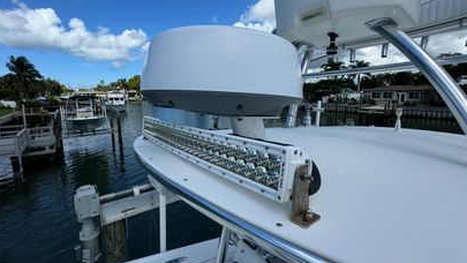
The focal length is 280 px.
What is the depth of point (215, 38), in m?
1.081
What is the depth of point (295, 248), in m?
0.766
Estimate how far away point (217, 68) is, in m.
1.067
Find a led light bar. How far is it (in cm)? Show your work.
Position in the image: (232, 156)
Edges: (144, 128), (294, 177)
Apparent size = √((294 - 144)² + (177 - 128)²) = 158 px
Actual size ≈ 57.3 cm
Depth = focal length · actual size / apparent size = 280 · 57.3 / 158 = 101.5 cm
